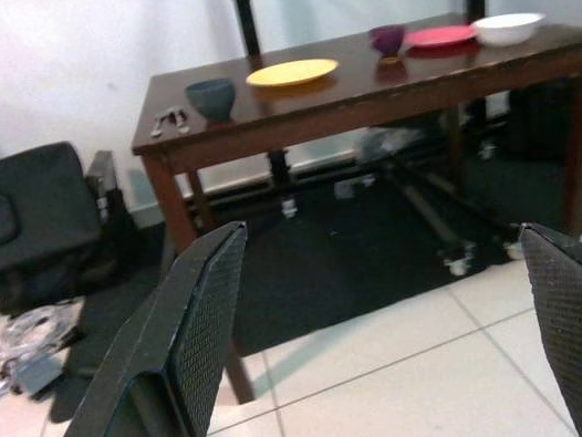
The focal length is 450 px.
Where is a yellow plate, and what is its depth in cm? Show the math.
Pixel: (291, 73)
Edges: (246, 80), (336, 65)
Size in pixels = √((336 − 246)² + (80 − 65)²) = 91 px
Actual size ≈ 19.6 cm
Distance = focal length × actual size / size in pixels = 450 × 19.6 / 91 = 96.9 cm
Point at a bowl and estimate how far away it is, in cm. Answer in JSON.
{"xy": [502, 30], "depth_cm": 95.1}
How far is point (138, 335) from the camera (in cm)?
7.2
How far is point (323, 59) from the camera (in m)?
1.093
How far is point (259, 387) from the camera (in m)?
1.005
